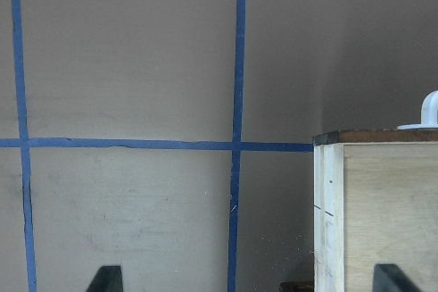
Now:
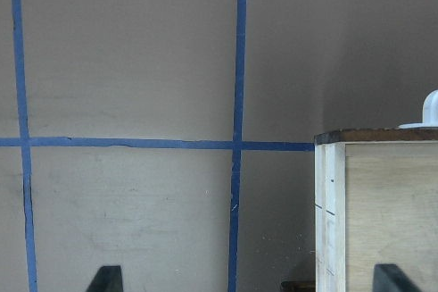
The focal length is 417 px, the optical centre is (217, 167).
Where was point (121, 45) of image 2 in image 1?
[121, 46]
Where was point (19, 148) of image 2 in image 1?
[18, 149]
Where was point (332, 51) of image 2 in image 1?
[331, 52]
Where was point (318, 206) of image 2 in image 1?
[316, 207]
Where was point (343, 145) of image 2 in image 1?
[342, 146]
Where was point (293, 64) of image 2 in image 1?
[292, 65]
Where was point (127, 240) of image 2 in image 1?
[126, 241]
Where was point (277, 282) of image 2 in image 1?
[277, 283]
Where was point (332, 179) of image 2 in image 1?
[330, 180]
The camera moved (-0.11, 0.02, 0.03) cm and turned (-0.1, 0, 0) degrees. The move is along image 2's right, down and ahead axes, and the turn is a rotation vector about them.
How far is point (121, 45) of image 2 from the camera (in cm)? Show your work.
In image 1: (121, 46)
Lens distortion: small
Without the rotation = (121, 46) rotated by (0.1, 0, 0) degrees = (121, 45)
Shift in x = 121 - 121 = 0 px, too small to triangulate
Estimated depth ≈ 45.3 cm
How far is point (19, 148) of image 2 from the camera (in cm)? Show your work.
In image 1: (18, 149)
Lens distortion: small
Without the rotation = (18, 149) rotated by (0.1, 0, 0) degrees = (18, 148)
Shift in x = 18 - 19 = -1 px, too small to triangulate
Estimated depth ≈ 47.1 cm
